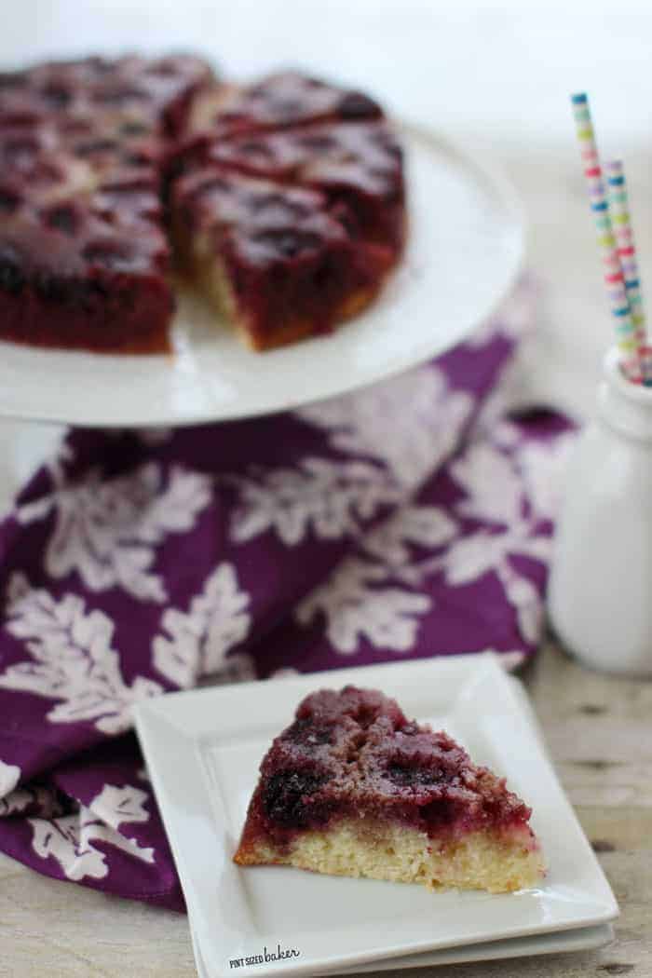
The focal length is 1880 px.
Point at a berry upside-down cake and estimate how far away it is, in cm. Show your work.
Position in the image: (387, 803)
Opposite edges: (260, 767), (538, 849)
Size in pixels = √((538 − 260)² + (849 − 767)²) = 290 px
Real size ≈ 8.9 cm
Depth = focal length × real size ÷ size in pixels = 1880 × 8.9 ÷ 290 = 57.7 cm
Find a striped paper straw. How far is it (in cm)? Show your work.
Position in the image: (606, 240)
Opposite edges: (578, 94), (635, 382)
Size in pixels = √((635 − 578)² + (382 − 94)²) = 294 px
Real size ≈ 10.0 cm
Depth = focal length × real size ÷ size in pixels = 1880 × 10.0 ÷ 294 = 63.9 cm
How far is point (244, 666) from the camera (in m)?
0.69
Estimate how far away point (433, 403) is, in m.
0.83
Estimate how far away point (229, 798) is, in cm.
60.5
